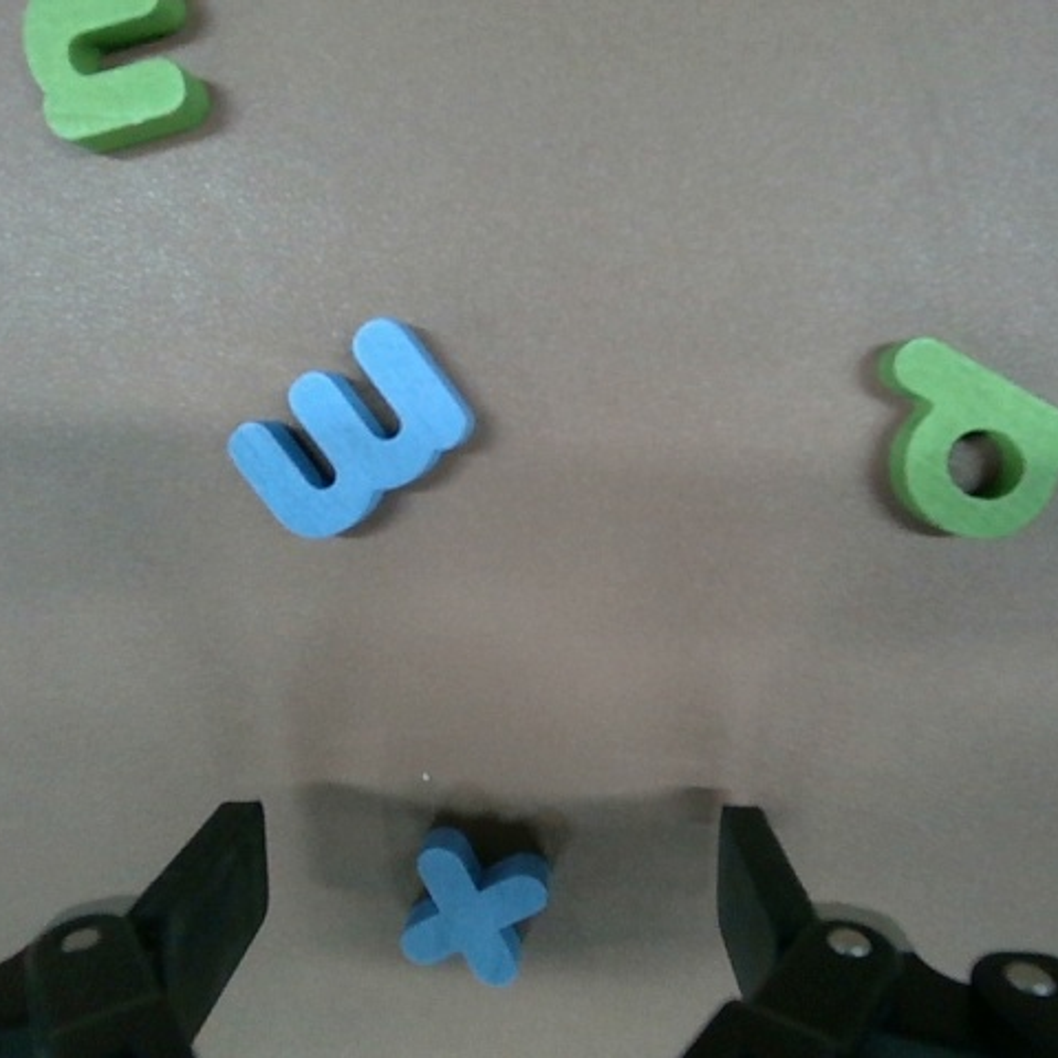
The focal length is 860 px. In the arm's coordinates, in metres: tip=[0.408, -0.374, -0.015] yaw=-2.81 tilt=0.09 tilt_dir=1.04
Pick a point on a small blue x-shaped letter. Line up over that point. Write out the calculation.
Small blue x-shaped letter: at (472, 915)
Where the gripper would land: (491, 861)
Gap right in the image ≈ -0.002 m
Gap up in the image ≈ -0.003 m
Image right, in the arm's axes = (cos(yaw), sin(yaw)) = (cos(-2.81), sin(-2.81)) = (-0.946, -0.326)
Image up, in the arm's axes = (-sin(yaw), cos(yaw)) = (0.326, -0.946)
Move = gap right × image right + gap up × image up = -0.002 × (-0.946, -0.326) + (-0.003) × (0.326, -0.946) = (0.001, 0.003) m
Goal = tip + move = (0.408, -0.374) + (0.001, 0.003) = (0.409, -0.371) m
Distance to move = √(0.001² + 0.003²) = 0.003 m
Lined up already (within 0.02 m)? 0.003 < 0.02, so yes
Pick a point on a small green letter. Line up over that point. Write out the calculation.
Small green letter: at (962, 397)
Where the gripper would land: (491, 861)
Gap right in the image ≈ 0.076 m
Gap up in the image ≈ 0.086 m
Image right, in the arm's axes = (cos(yaw), sin(yaw)) = (cos(-2.81), sin(-2.81)) = (-0.946, -0.326)
Image up, in the arm's axes = (-sin(yaw), cos(yaw)) = (0.326, -0.946)
Move = gap right × image right + gap up × image up = 0.076 × (-0.946, -0.326) + 0.086 × (0.326, -0.946) = (-0.044, -0.106) m
Goal = tip + move = (0.408, -0.374) + (-0.044, -0.106) = (0.364, -0.480) m
Distance to move = √((-0.044)² + (-0.106)²) = 0.115 m
Lined up already (within 0.02 m)? 0.115 ≥ 0.02, so no
